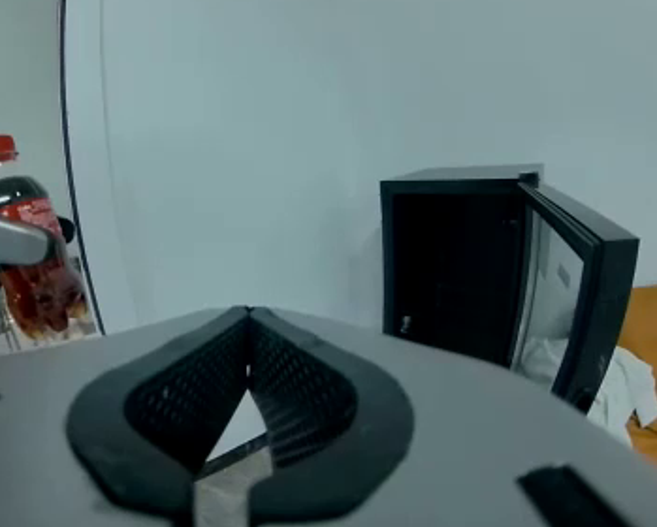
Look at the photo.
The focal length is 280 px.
From the lens, the boxy black fridge at [465, 262] is about 1007 millimetres away.
The estimated distance from the surface at [458, 42] to the surface at [32, 66] is 1377 millimetres.
The actual distance between the boxy black fridge at [465, 262] and the surface at [208, 187] is close to 892 millimetres.
The camera is separated from the surface at [83, 206] by 527 millimetres.
The distance between the camera and the surface at [32, 66] comes out to 398 millimetres.
The camera is separated from the surface at [208, 187] by 769 millimetres.
The surface at [268, 221] sits 948 millimetres from the camera.
